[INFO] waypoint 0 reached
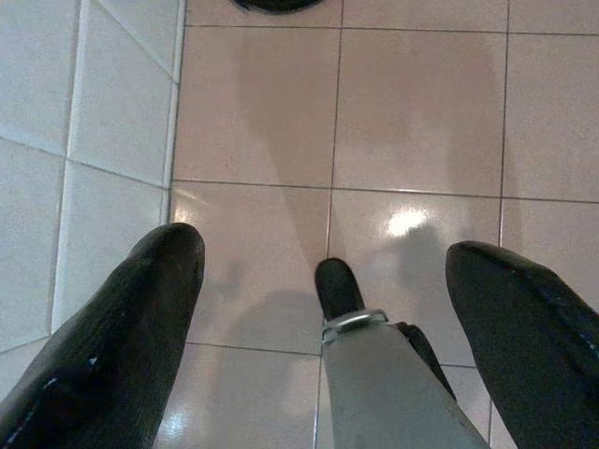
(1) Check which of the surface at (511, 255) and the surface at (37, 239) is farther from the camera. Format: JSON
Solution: {"estimate": "surface at (37, 239)"}
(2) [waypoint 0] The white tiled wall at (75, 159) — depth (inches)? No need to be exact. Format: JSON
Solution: {"estimate_in": 17}
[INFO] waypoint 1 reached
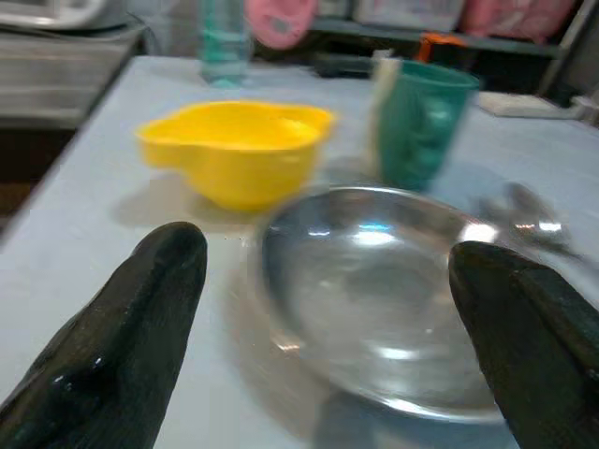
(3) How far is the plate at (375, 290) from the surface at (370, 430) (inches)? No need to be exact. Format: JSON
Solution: {"estimate_in": 3}
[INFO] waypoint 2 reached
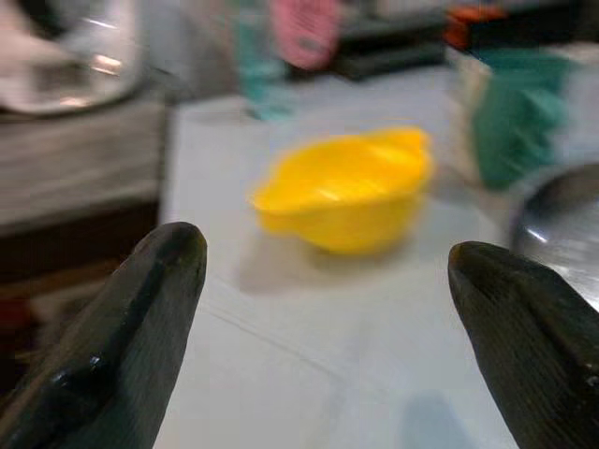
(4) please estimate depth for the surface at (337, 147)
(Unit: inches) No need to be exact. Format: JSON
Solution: {"estimate_in": 12}
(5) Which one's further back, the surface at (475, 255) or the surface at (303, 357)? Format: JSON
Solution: {"estimate": "surface at (303, 357)"}
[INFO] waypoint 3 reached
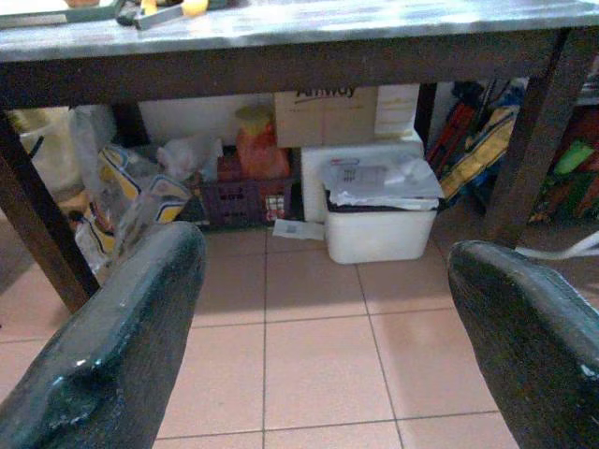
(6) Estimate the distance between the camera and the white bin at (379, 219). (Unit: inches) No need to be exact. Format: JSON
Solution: {"estimate_in": 40}
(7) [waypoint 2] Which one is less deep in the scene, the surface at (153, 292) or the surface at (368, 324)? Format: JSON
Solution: {"estimate": "surface at (153, 292)"}
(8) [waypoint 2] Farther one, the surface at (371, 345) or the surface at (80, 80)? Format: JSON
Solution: {"estimate": "surface at (80, 80)"}
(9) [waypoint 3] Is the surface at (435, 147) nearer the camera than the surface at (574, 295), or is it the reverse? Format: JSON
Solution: {"estimate": "surface at (574, 295)"}
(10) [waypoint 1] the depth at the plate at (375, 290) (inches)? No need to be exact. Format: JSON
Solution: {"estimate_in": 9}
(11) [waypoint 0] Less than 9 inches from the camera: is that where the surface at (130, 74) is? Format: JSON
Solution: {"estimate": false}
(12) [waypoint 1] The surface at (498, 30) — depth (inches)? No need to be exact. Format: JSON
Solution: {"estimate_in": 32}
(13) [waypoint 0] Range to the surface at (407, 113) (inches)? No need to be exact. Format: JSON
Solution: {"estimate_in": 25}
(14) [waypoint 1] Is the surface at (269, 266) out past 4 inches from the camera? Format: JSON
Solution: {"estimate": true}
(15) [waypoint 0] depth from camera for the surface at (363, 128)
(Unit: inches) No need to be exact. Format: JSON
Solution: {"estimate_in": 25}
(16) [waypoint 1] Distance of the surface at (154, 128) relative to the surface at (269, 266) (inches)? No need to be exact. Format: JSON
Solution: {"estimate_in": 5}
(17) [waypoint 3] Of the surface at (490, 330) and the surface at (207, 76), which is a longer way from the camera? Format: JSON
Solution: {"estimate": "surface at (207, 76)"}
